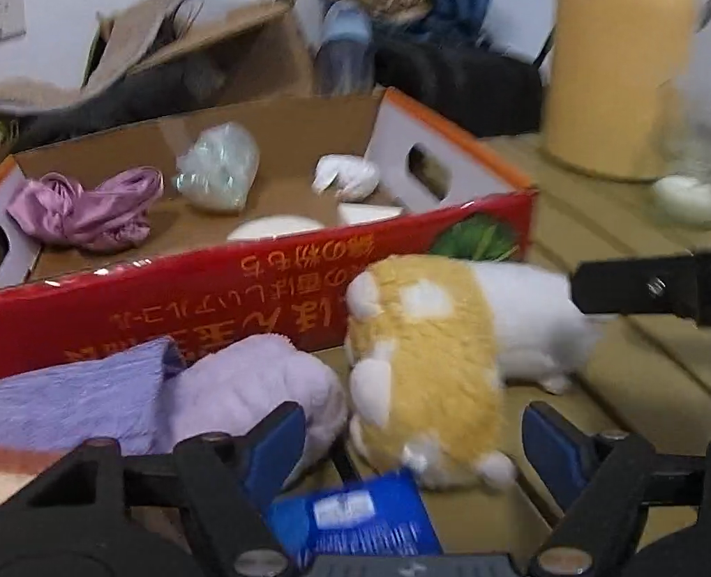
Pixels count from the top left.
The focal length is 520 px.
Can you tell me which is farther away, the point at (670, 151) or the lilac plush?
the point at (670, 151)

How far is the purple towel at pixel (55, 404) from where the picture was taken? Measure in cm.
roughly 16 centimeters

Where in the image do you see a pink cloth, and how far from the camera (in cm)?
(88, 209), 32 centimeters

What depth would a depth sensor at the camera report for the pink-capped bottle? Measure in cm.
not found

